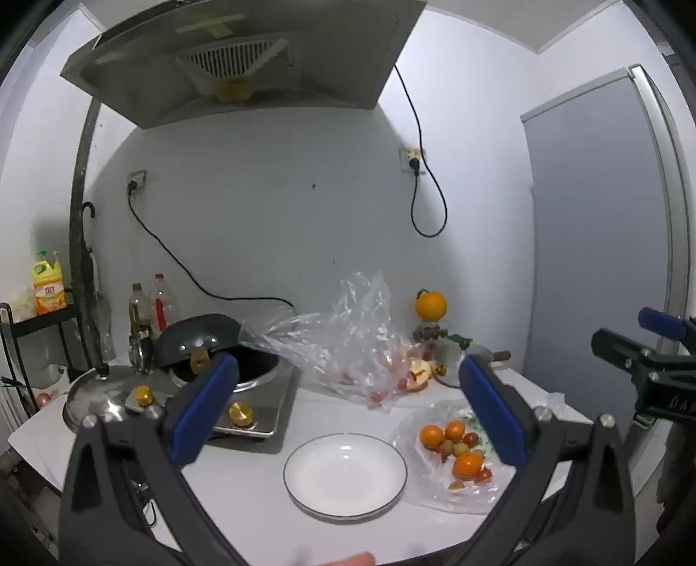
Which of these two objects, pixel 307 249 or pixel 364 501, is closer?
pixel 364 501

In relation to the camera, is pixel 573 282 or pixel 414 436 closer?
pixel 414 436

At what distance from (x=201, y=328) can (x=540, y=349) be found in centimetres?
97.0

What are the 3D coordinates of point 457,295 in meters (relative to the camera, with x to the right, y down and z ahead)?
(0.391, 0.051, 0.879)

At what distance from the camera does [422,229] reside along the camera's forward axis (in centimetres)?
84.1

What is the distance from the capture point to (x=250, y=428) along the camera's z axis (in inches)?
14.04

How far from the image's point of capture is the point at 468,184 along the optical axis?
84.5 centimetres

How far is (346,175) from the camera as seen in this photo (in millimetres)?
796

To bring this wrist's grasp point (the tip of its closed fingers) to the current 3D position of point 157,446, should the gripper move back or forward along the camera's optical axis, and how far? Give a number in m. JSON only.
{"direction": "back", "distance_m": 0.081}

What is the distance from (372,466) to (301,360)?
300 mm

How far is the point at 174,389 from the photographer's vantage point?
0.41m

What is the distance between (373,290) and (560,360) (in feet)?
2.02

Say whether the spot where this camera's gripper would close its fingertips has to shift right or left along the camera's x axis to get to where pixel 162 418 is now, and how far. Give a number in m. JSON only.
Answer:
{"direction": "left", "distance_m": 0.059}

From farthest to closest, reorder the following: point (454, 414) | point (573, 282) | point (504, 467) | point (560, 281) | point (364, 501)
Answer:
point (560, 281) → point (573, 282) → point (454, 414) → point (504, 467) → point (364, 501)

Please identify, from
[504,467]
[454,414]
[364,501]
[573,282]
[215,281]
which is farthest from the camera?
[215,281]

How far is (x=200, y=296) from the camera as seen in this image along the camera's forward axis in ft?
2.54

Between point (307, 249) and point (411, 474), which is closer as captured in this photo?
point (411, 474)

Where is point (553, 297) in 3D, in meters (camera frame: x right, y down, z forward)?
(0.616, 0.049, 0.616)

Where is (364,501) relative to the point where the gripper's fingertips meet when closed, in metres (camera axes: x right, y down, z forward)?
(0.025, 0.262, 0.136)

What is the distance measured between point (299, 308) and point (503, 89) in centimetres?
129.2

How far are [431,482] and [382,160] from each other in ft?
2.81

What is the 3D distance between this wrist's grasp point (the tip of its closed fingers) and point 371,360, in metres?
0.45

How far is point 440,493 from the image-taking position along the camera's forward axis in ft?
0.88

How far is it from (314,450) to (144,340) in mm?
585

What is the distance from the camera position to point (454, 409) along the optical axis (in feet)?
1.37

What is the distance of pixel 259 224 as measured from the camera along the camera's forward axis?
782 millimetres

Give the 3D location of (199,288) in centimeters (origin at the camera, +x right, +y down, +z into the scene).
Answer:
(-47.6, 2.4, 77.4)
